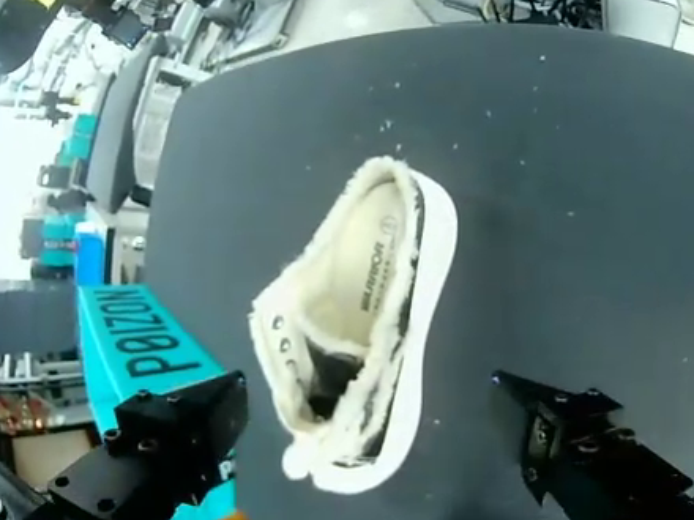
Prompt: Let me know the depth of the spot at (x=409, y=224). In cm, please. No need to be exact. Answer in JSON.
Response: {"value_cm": 19}

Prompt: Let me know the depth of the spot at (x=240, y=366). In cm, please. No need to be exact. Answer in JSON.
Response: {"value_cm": 38}

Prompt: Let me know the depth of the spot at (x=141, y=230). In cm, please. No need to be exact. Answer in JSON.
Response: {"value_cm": 117}

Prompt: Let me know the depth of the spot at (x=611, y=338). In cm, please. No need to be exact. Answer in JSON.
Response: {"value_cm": 16}

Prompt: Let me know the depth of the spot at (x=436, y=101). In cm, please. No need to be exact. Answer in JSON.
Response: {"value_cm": 24}

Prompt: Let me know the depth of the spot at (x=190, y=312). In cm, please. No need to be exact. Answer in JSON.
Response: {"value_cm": 47}

